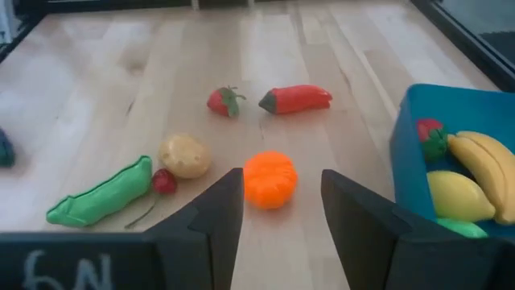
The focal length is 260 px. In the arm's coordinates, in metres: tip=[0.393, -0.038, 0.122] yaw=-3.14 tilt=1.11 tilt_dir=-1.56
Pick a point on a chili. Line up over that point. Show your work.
Chili: pixel (297, 98)
Going straight down, the gripper lands at: (273, 279)
Gap right in the image ≈ 0.034 m
Gap up in the image ≈ 0.185 m
Image right, in the arm's axes = (cos(yaw), sin(yaw)) = (cos(-3.14), sin(-3.14)) = (-1.000, -0.002)
Image up, in the arm's axes = (-sin(yaw), cos(yaw)) = (0.002, -1.000)
Move = gap right × image right + gap up × image up = 0.034 × (-1.000, -0.002) + 0.185 × (0.002, -1.000) = (-0.034, -0.185) m
Target = tip + move = (0.393, -0.038) + (-0.034, -0.185) = (0.359, -0.223) m
Length of the move = √((-0.034)² + (-0.185)²) = 0.188 m
Lined up to begin with (within 0.02 m)? 0.188 ≥ 0.02, so no
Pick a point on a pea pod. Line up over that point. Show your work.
Pea pod: pixel (101, 194)
Going straight down, the gripper lands at: (273, 279)
Gap right in the image ≈ -0.149 m
Gap up in the image ≈ 0.060 m
Image right, in the arm's axes = (cos(yaw), sin(yaw)) = (cos(-3.14), sin(-3.14)) = (-1.000, -0.002)
Image up, in the arm's axes = (-sin(yaw), cos(yaw)) = (0.002, -1.000)
Move = gap right × image right + gap up × image up = -0.149 × (-1.000, -0.002) + 0.060 × (0.002, -1.000) = (0.149, -0.060) m
Target = tip + move = (0.393, -0.038) + (0.149, -0.060) = (0.542, -0.098) m
Length of the move = √(0.149² + (-0.060)²) = 0.161 m
Lined up to begin with (within 0.02 m)? 0.161 ≥ 0.02, so no
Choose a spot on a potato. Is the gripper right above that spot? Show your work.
Potato: pixel (184, 155)
Going straight down, the gripper lands at: (273, 279)
Gap right in the image ≈ -0.081 m
Gap up in the image ≈ 0.096 m
Image right, in the arm's axes = (cos(yaw), sin(yaw)) = (cos(-3.14), sin(-3.14)) = (-1.000, -0.002)
Image up, in the arm's axes = (-sin(yaw), cos(yaw)) = (0.002, -1.000)
Move = gap right × image right + gap up × image up = -0.081 × (-1.000, -0.002) + 0.096 × (0.002, -1.000) = (0.081, -0.096) m
Target = tip + move = (0.393, -0.038) + (0.081, -0.096) = (0.474, -0.134) m
Length of the move = √(0.081² + (-0.096)²) = 0.126 m
Lined up (within 0.02 m)? 0.126 ≥ 0.02, so no
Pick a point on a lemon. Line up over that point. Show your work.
Lemon: pixel (459, 194)
Going straight down, the gripper lands at: (273, 279)
Gap right in the image ≈ 0.147 m
Gap up in the image ≈ 0.049 m
Image right, in the arm's axes = (cos(yaw), sin(yaw)) = (cos(-3.14), sin(-3.14)) = (-1.000, -0.002)
Image up, in the arm's axes = (-sin(yaw), cos(yaw)) = (0.002, -1.000)
Move = gap right × image right + gap up × image up = 0.147 × (-1.000, -0.002) + 0.049 × (0.002, -1.000) = (-0.147, -0.049) m
Target = tip + move = (0.393, -0.038) + (-0.147, -0.049) = (0.246, -0.087) m
Length of the move = √((-0.147)² + (-0.049)²) = 0.155 m
Lined up to begin with (within 0.02 m)? 0.155 ≥ 0.02, so no
